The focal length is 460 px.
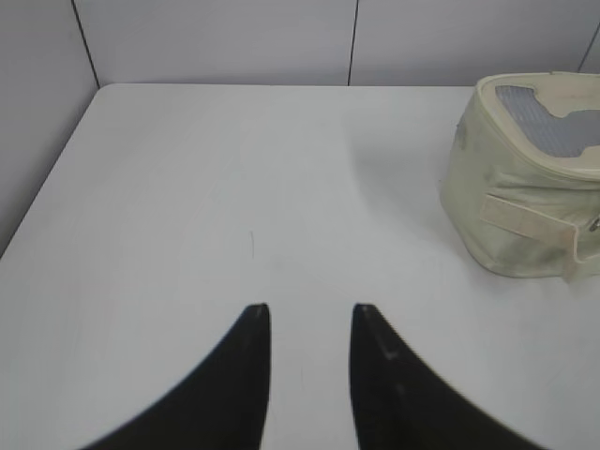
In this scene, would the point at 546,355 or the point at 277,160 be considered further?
the point at 277,160

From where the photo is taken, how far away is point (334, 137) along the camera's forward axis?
626mm

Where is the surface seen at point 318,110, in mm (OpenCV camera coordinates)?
(27, -146, 676)

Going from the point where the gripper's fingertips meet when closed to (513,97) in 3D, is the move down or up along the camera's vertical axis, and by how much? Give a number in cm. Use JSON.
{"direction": "up", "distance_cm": 14.0}

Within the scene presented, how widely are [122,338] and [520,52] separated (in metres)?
0.71

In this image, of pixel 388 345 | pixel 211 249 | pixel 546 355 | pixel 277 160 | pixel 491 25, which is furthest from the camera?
pixel 491 25

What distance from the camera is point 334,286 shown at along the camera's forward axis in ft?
1.44

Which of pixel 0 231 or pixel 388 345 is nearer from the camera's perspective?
pixel 388 345

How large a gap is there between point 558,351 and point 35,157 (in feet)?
1.92

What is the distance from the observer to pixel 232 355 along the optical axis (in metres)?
0.09

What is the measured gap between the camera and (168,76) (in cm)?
71.9

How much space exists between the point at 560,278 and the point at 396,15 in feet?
1.43

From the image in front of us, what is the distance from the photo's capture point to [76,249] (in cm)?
46.9

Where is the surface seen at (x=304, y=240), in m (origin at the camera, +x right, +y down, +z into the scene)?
(0.004, 0.032, 0.482)

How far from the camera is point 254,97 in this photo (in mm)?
698

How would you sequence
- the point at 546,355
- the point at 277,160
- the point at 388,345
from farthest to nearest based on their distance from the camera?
the point at 277,160, the point at 546,355, the point at 388,345

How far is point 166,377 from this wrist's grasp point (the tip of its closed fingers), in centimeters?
29.1

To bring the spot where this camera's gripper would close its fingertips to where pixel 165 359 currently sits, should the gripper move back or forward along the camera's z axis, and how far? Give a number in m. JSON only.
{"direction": "forward", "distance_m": 0.262}

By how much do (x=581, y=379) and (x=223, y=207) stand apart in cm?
37.1

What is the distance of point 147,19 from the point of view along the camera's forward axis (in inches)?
25.83

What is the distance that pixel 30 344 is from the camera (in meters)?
0.39

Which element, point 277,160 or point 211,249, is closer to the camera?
point 211,249

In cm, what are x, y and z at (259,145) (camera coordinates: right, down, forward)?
(-5.4, -8.4, 60.6)

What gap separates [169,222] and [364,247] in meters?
0.21

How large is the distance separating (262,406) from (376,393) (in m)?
0.03

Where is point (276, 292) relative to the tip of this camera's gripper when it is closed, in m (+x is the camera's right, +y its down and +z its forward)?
(-0.025, 0.043, 0.312)

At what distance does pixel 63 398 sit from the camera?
0.36 meters
